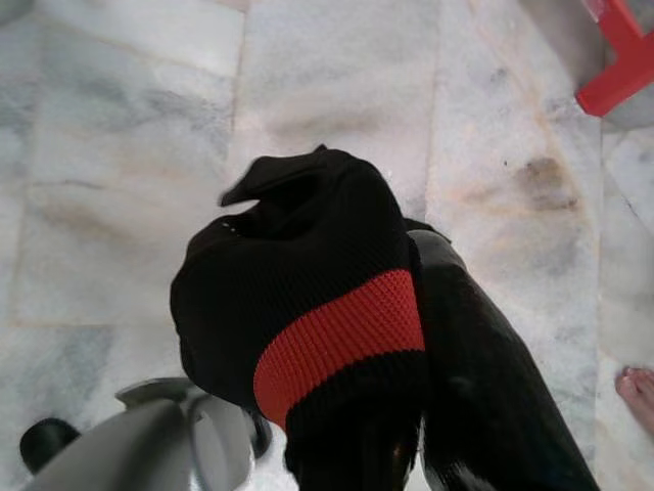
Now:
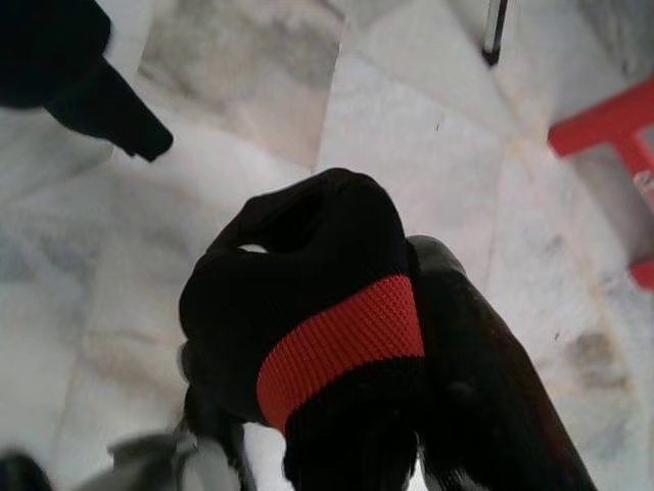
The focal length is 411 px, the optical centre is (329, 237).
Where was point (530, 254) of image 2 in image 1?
[475, 85]
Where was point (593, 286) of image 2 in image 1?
[540, 114]
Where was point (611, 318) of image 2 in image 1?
[560, 144]
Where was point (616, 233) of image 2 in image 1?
[562, 61]
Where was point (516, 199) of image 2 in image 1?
[457, 32]
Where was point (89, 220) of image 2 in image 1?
[18, 72]
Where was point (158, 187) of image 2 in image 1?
[86, 36]
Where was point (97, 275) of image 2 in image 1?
[35, 127]
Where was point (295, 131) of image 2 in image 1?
out of view
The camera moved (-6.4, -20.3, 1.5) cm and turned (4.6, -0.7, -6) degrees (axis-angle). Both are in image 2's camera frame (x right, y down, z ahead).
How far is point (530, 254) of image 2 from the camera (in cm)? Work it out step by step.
In image 1: (475, 85)
Lens distortion: small
Corrected for the turn = (475, 85) rotated by (-4.6, 0.7, 6) degrees = (490, 137)
Parallax in y = 137 - 254 = -117 px
Pixels from centre = 137 - 237 = -100 px
Depth = (focal length * move down - pixels from centre * move ahead) / parallax = (411 * (-20.3) - (-100) * 1.5) / (-117) = (-8343.3 - (-150)) / (-117) = -8193.3 / (-117) = 70.0 cm
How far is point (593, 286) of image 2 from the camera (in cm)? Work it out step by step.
In image 1: (540, 114)
Lens distortion: small
Corrected for the turn = (540, 114) rotated by (-4.6, 0.7, 6) degrees = (552, 171)
Parallax in y = 171 - 286 = -115 px
Pixels from centre = 171 - 237 = -66 px
Depth = (focal length * move down - pixels from centre * move ahead) / parallax = (411 * (-20.3) - (-66) * 1.5) / (-115) = (-8343.3 - (-99)) / (-115) = -8244.3 / (-115) = 71.7 cm
